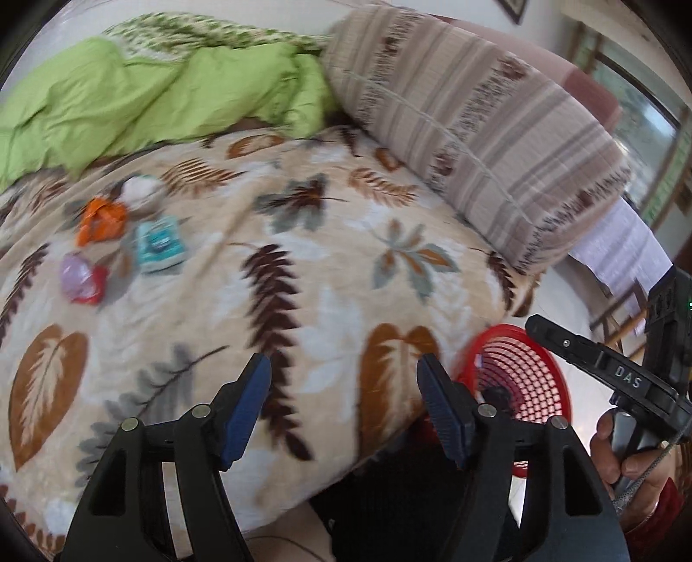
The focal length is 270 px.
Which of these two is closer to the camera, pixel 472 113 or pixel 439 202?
pixel 472 113

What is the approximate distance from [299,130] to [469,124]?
1.221 feet

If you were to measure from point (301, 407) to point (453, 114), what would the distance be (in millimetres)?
533

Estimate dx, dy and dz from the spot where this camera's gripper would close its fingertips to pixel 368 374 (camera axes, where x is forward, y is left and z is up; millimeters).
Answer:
(103, -22, -44)

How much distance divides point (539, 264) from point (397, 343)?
0.32 m

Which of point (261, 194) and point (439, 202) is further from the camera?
point (439, 202)

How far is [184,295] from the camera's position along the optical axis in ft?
0.76

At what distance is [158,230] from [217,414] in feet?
0.91

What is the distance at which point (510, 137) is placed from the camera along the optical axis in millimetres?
331

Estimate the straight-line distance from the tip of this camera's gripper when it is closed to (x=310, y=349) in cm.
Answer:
10.6

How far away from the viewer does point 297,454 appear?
0.18 meters

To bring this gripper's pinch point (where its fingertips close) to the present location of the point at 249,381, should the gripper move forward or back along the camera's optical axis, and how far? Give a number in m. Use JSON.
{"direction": "back", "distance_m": 0.037}

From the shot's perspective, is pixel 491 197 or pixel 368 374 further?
pixel 491 197

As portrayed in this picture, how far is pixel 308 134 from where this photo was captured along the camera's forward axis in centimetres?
54.7

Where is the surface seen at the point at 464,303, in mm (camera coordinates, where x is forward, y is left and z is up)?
(332, -161, -20)

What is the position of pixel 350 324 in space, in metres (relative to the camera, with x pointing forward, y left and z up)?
(0.260, -0.006, -0.035)

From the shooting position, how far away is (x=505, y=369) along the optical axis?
0.35 m

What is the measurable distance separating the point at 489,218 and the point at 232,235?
42.0cm

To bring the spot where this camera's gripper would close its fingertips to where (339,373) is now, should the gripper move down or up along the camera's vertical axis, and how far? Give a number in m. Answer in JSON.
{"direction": "down", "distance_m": 0.040}

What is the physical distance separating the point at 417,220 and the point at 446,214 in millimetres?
92

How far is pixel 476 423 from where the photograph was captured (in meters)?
0.07

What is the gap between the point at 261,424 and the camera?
0.18 m

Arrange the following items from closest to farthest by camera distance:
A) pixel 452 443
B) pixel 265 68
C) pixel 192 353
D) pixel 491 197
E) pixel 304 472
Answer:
pixel 452 443 → pixel 304 472 → pixel 192 353 → pixel 491 197 → pixel 265 68

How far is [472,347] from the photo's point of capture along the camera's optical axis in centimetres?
27.7

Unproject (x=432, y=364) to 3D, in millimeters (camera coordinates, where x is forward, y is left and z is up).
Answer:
(104, -37, -32)

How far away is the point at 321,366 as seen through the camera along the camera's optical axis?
224 mm

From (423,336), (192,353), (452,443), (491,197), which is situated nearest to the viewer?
(452,443)
